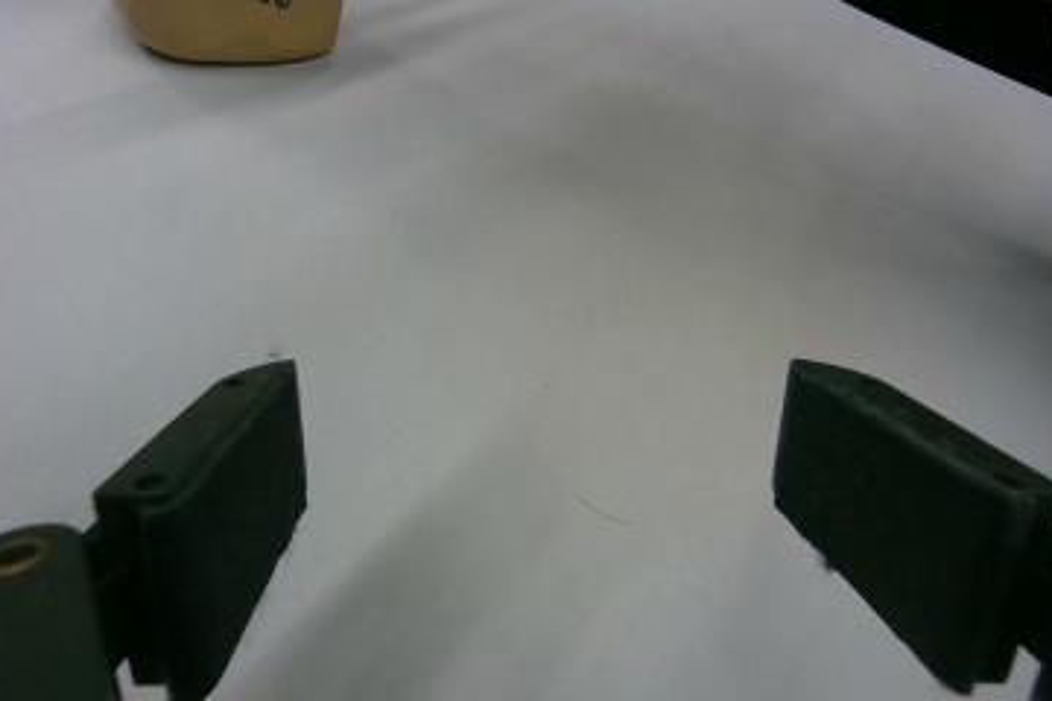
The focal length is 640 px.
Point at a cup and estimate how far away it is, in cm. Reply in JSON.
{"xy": [235, 30], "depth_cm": 22.5}
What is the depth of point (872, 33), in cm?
43.8
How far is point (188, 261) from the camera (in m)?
0.177
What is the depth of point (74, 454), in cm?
13.7
